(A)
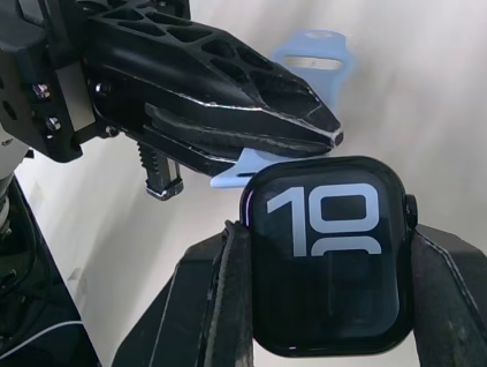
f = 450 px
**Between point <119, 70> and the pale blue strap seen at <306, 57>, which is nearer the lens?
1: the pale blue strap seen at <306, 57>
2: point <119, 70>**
2

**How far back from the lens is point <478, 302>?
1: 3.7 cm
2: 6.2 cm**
2

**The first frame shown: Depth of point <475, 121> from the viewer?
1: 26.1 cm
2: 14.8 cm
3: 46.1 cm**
2

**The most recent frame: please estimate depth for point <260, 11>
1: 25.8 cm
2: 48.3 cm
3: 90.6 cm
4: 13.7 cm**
1

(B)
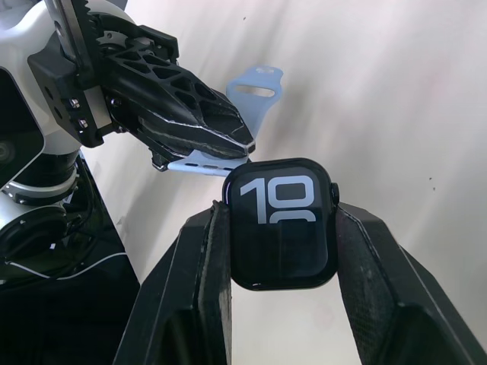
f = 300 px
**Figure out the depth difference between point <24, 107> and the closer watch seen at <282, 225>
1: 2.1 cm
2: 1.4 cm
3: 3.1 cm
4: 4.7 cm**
4

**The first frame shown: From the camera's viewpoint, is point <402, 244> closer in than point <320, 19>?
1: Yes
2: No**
1

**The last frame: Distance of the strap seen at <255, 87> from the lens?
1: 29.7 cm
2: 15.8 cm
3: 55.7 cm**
2

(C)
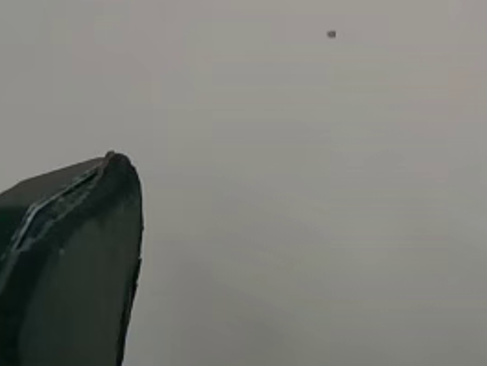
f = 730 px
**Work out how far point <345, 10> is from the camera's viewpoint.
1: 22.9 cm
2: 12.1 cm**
1

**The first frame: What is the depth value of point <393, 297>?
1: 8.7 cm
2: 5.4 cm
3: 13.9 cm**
1

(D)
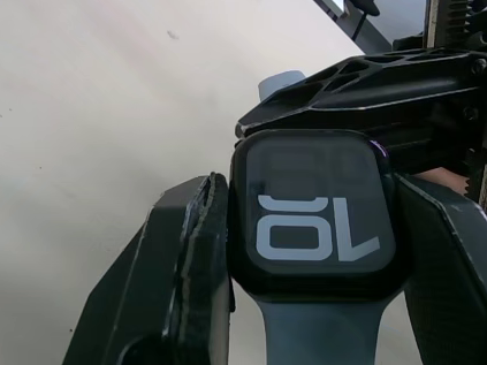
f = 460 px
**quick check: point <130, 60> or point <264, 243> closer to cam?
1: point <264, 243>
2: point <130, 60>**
1

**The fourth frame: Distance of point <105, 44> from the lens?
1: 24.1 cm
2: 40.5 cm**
1

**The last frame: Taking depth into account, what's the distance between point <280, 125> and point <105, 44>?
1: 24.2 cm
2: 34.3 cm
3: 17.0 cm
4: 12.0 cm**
3

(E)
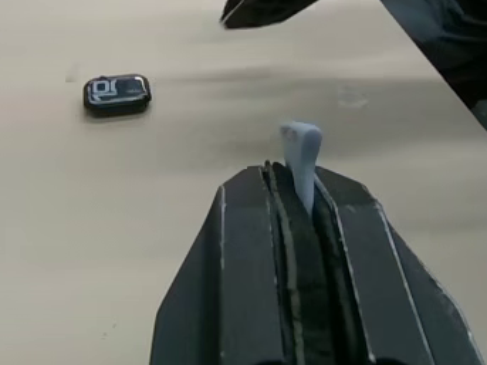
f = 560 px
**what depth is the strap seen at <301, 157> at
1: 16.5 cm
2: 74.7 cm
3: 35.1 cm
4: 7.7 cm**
4

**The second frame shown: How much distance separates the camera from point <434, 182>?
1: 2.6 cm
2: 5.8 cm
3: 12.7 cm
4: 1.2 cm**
3

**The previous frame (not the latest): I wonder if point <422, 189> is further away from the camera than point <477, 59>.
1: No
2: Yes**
1

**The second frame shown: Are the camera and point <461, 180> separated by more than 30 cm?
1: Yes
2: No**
2

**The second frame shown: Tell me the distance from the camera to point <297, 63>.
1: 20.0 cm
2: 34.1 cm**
1

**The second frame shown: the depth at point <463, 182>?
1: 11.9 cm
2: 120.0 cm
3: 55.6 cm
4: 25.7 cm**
1

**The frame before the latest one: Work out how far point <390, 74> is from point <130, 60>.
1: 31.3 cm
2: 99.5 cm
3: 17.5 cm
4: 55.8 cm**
3

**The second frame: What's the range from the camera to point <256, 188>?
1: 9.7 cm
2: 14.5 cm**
1

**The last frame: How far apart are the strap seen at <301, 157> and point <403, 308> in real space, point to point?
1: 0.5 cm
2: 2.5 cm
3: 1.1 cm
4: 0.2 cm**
2

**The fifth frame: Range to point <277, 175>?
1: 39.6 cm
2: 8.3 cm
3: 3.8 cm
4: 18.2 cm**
2

